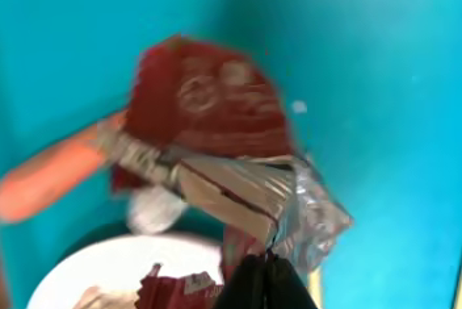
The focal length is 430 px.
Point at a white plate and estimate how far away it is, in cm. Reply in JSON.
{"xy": [61, 295], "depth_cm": 26.4}
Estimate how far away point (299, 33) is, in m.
0.218
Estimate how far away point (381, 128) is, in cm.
22.9
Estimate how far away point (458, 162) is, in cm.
23.1
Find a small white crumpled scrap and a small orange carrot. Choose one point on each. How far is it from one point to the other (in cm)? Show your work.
Small white crumpled scrap: at (151, 207), depth ~ 22.3 cm
Small orange carrot: at (49, 179), depth ~ 22.6 cm
Offset in the image plane ~ 5.7 cm
Depth offset = 22.6 - 22.3 = 0.3 cm
Total distance = sqrt(offset in the image plane**2 + depth offset**2) = sqrt(5.7**2 + 0.3**2) = 5.7 cm
